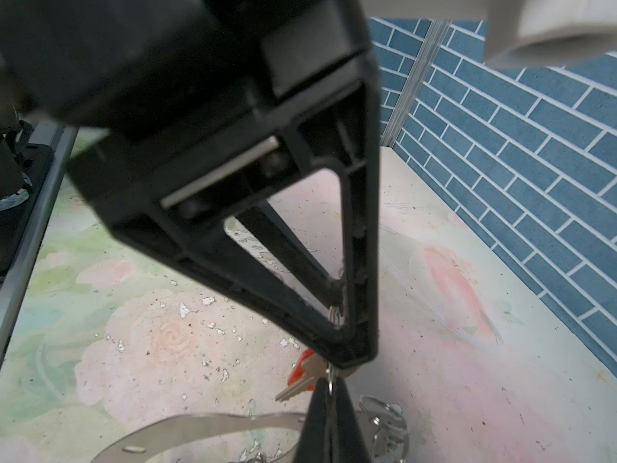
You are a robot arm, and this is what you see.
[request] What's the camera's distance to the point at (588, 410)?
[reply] 0.322 meters
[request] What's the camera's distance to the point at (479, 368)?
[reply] 0.323 meters
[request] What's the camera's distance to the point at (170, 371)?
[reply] 0.233 meters
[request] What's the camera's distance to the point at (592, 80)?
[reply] 0.417 meters
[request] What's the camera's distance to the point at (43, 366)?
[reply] 0.215 meters
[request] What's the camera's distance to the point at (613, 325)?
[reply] 0.393 meters
